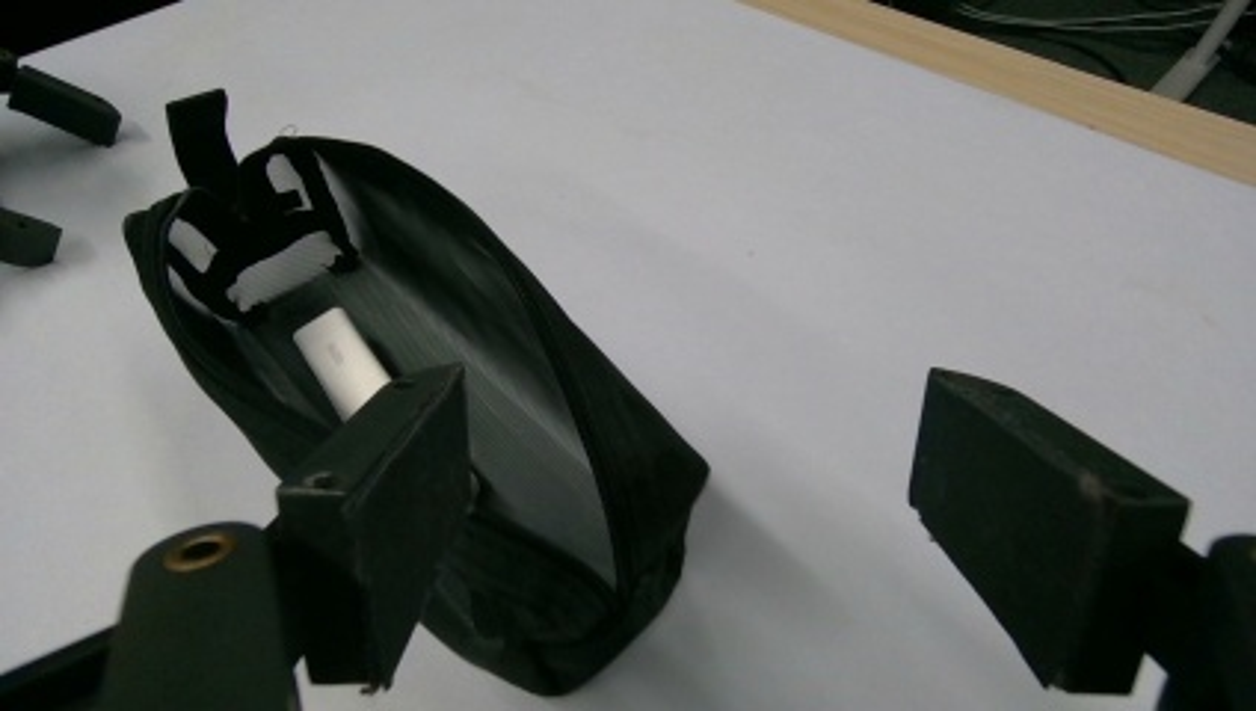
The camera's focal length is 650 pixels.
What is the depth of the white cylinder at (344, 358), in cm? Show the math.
Physical size ~ 2.1 cm
Edges: (317, 377), (365, 344)
Size in the image = sqrt((365 - 317)**2 + (377 - 344)**2) = 58 px
Depth = focal length * physical size / size in the image = 650 * 2.1 / 58 = 23.5 cm
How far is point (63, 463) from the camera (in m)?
0.221
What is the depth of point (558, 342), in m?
0.147
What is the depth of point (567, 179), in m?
0.304
